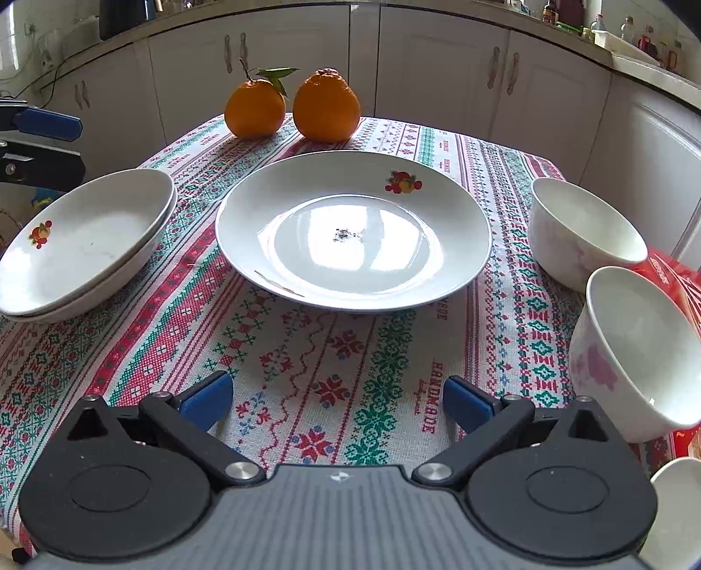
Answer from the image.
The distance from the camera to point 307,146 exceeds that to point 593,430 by 0.292 meters.
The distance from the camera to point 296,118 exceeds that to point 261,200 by 0.109 meters.
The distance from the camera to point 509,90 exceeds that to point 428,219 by 0.496 meters.
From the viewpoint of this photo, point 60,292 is 0.184 meters away.
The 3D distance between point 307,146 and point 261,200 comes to 0.162 meters.
